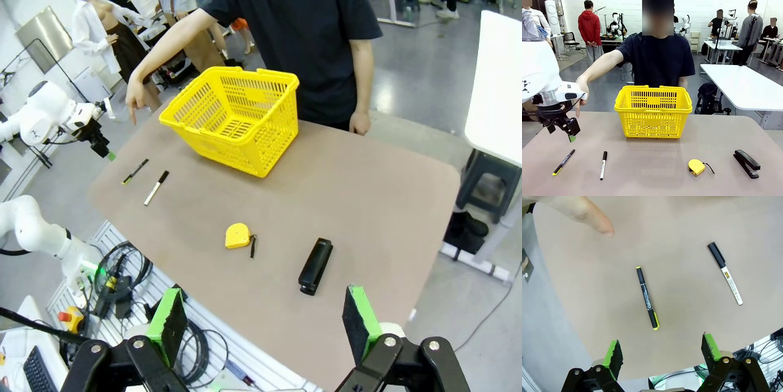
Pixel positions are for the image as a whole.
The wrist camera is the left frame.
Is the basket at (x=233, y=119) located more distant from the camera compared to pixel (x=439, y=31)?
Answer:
No.
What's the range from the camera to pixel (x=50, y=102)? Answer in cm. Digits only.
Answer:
60.5
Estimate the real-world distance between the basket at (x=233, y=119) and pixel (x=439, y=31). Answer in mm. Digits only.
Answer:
2983
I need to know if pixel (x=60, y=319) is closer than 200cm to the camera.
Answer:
Yes.
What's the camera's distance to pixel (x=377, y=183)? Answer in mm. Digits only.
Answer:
682
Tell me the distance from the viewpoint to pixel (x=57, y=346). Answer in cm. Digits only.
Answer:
83.1
